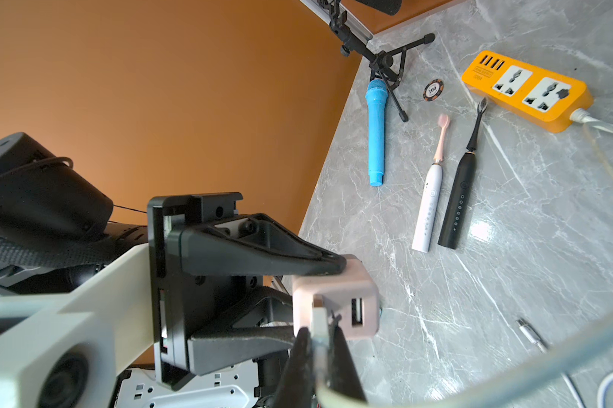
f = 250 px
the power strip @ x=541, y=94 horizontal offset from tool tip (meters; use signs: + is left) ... -0.268
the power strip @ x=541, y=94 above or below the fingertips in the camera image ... above
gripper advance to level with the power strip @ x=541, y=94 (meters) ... 0.267
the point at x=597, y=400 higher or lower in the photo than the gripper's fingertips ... lower
